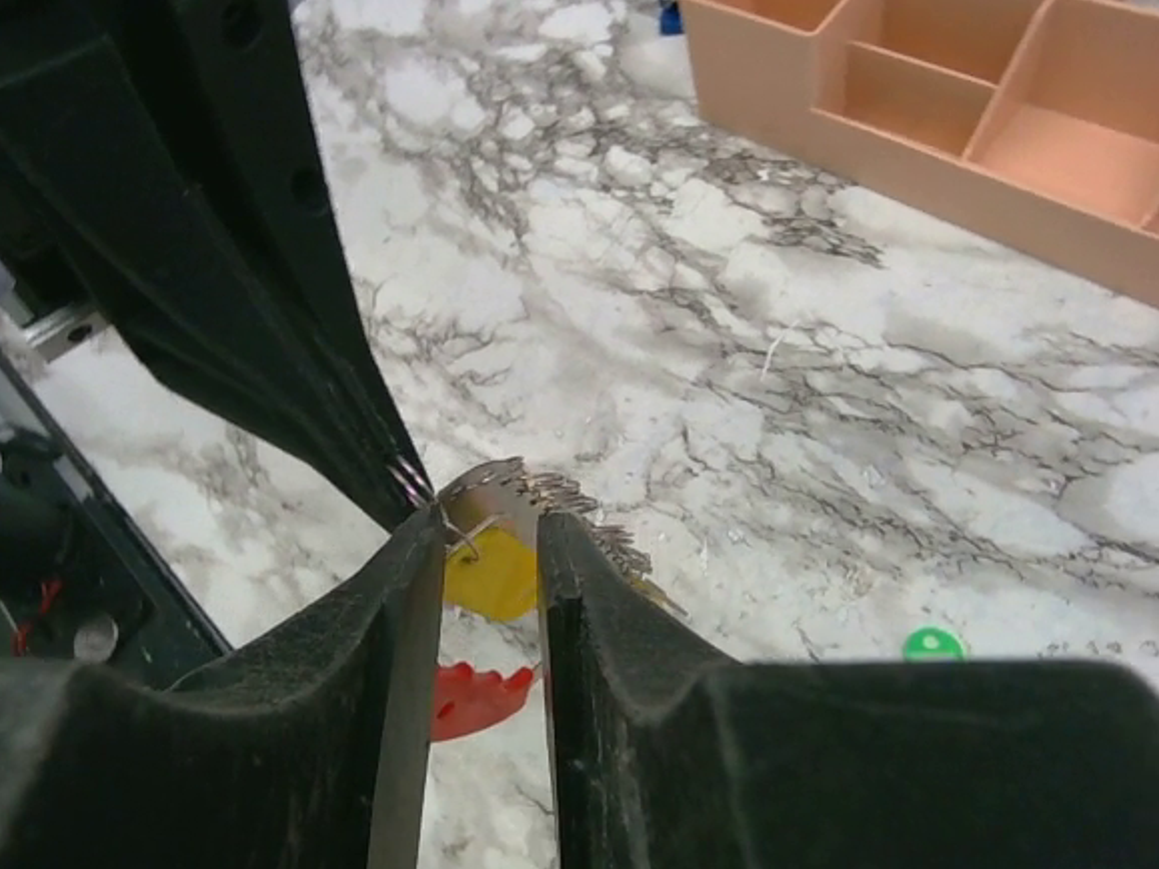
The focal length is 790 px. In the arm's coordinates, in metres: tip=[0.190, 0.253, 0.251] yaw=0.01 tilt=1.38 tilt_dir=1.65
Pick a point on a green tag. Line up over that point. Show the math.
Green tag: at (929, 643)
Spot straight below the gripper: (664, 708)
Offset right in the picture ≈ 0.113 m
Offset up in the picture ≈ 0.019 m
Picture right, in the arm's axes = (cos(yaw), sin(yaw)) = (cos(0.01), sin(0.01)) = (1.000, 0.010)
Picture up, in the arm's axes = (-sin(yaw), cos(yaw)) = (-0.010, 1.000)
Move = offset right × picture right + offset up × picture up = 0.113 × (1.000, 0.010) + 0.019 × (-0.010, 1.000) = (0.113, 0.020) m
Goal = tip + move = (0.190, 0.253) + (0.113, 0.020) = (0.303, 0.273) m
Distance to move = √(0.113² + 0.020²) = 0.115 m
Lined up before the move (within 0.02 m)? 0.115 ≥ 0.02, so no
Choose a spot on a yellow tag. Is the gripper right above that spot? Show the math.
Yellow tag: at (493, 585)
Spot straight below the gripper: (664, 708)
Offset right in the picture ≈ -0.016 m
Offset up in the picture ≈ 0.003 m
Picture right, in the arm's axes = (cos(yaw), sin(yaw)) = (cos(0.01), sin(0.01)) = (1.000, 0.010)
Picture up, in the arm's axes = (-sin(yaw), cos(yaw)) = (-0.010, 1.000)
Move = offset right × picture right + offset up × picture up = -0.016 × (1.000, 0.010) + 0.003 × (-0.010, 1.000) = (-0.016, 0.003) m
Goal = tip + move = (0.190, 0.253) + (-0.016, 0.003) = (0.174, 0.256) m
Distance to move = √((-0.016)² + 0.003²) = 0.016 m
Lined up (within 0.02 m)? 0.016 < 0.02, so yes
